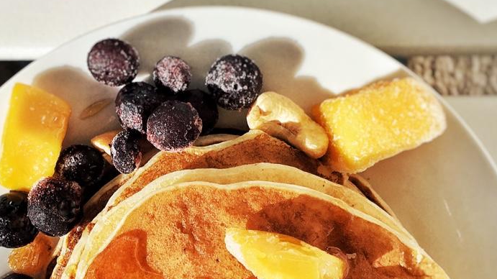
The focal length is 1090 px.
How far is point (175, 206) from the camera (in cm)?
29.7
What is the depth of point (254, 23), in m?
0.31
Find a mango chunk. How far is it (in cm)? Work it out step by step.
Pixel: (380, 122)
Edges: (329, 138), (439, 103)
Size in the image = sqrt((439 - 329)**2 + (138 - 103)**2) = 115 px
True size ~ 3.2 cm
Distance = focal length * true size / size in the image = 1090 * 3.2 / 115 = 30.3 cm
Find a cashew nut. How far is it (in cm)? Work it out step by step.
Pixel: (288, 123)
Edges: (254, 102), (327, 149)
Size in the image = sqrt((327 - 254)**2 + (149 - 102)**2) = 87 px
True size ~ 2.4 cm
Distance = focal length * true size / size in the image = 1090 * 2.4 / 87 = 30.1 cm
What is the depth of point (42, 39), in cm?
33.7
